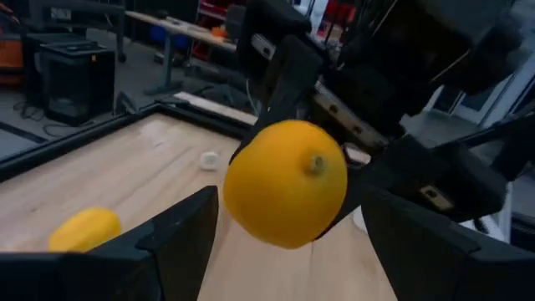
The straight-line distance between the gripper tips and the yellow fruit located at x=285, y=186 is 0.4 in.
